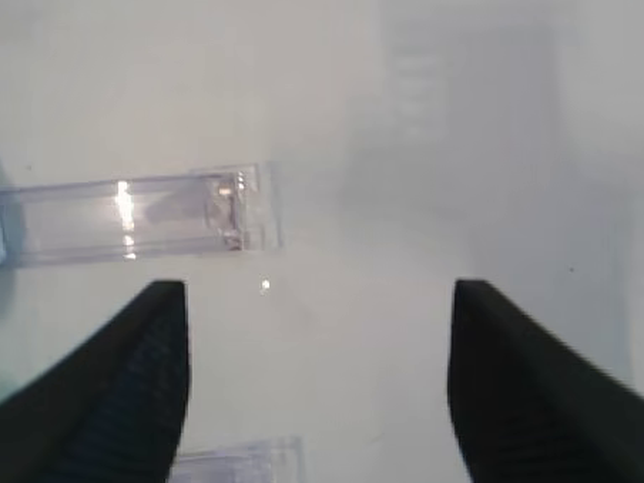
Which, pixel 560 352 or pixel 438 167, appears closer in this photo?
pixel 560 352

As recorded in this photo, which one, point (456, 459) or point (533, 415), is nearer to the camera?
point (533, 415)

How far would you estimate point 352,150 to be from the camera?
30.1 centimetres

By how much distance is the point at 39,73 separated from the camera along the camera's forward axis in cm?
29.0

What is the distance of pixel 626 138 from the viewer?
304 mm

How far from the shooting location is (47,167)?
0.298m

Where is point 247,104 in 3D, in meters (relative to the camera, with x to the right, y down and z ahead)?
(-0.032, -0.059, 0.295)

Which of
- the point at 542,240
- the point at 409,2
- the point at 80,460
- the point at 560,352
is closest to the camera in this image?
the point at 80,460

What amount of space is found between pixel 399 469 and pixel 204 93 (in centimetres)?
19.3

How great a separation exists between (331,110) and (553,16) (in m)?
0.103

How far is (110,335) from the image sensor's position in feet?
0.319

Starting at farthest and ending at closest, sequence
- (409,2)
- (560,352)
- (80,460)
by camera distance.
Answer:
(409,2) → (560,352) → (80,460)

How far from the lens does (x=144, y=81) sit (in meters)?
0.292

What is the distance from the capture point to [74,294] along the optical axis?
31.0 centimetres

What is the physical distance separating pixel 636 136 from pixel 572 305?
80mm

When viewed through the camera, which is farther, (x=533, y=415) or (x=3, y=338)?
(x=3, y=338)

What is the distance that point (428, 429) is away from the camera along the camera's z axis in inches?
12.96

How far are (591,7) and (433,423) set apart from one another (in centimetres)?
19.7

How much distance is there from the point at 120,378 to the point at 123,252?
0.752ft

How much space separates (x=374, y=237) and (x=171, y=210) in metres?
0.090

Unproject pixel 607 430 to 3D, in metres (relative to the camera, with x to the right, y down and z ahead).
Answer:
(0.030, 0.020, 0.075)

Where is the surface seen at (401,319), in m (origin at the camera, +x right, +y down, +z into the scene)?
(0.036, 0.035, 0.318)

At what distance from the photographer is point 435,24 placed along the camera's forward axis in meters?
0.291
